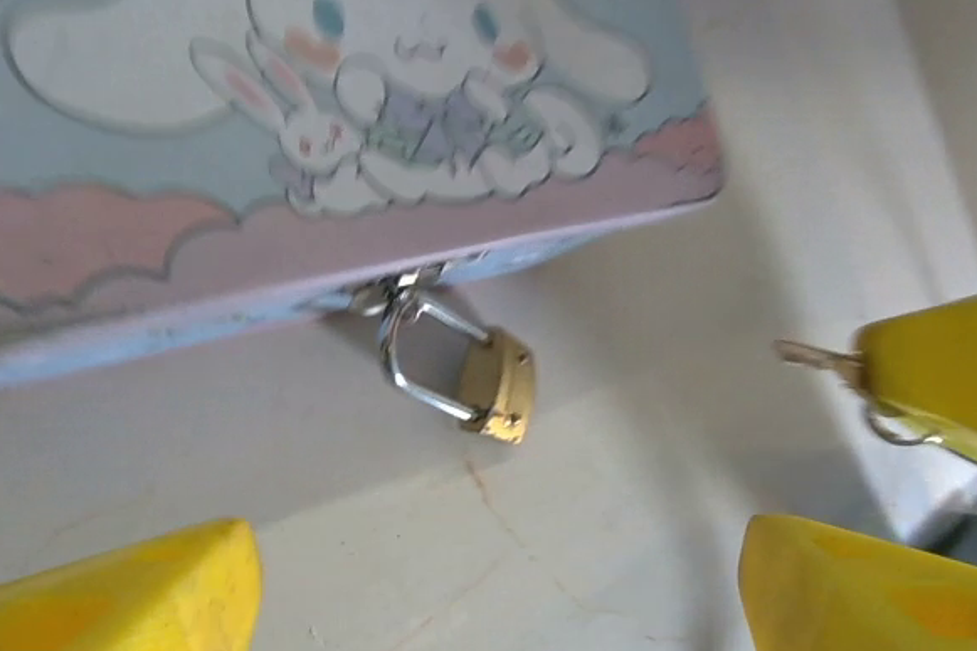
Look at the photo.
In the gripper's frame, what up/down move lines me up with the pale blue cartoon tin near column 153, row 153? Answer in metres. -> Up by 0.051 m
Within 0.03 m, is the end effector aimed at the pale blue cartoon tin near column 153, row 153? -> No
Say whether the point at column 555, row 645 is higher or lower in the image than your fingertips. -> Lower
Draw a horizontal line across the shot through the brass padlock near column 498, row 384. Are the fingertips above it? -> No
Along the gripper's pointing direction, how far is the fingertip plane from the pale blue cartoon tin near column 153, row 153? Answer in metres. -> 0.025 m
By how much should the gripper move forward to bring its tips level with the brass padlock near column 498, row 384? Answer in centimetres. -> 8.6 cm
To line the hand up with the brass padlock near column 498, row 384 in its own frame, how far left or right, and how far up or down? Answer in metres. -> Right by 0.001 m; down by 0.026 m
